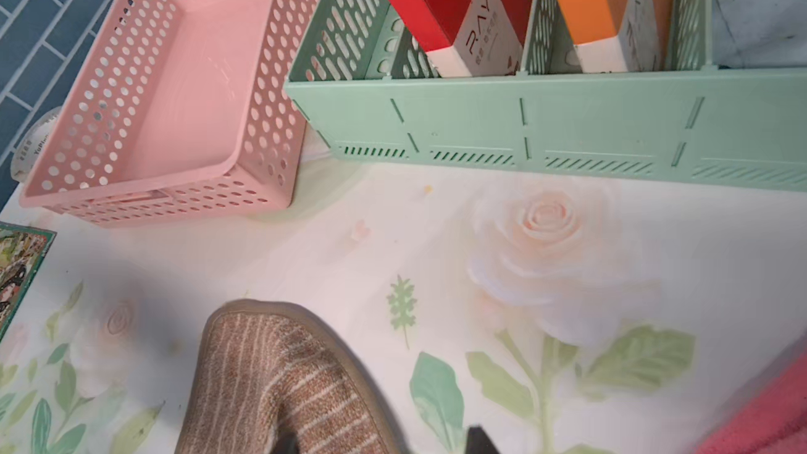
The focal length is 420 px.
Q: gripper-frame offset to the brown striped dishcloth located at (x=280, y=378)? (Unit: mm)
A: Left 66 millimeters, down 152 millimeters and forward 156 millimeters
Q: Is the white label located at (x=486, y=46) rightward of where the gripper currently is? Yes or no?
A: Yes
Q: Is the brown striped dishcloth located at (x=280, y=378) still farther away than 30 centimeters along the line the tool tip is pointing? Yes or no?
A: No
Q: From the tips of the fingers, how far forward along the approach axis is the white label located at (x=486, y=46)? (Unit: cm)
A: 21 centimeters
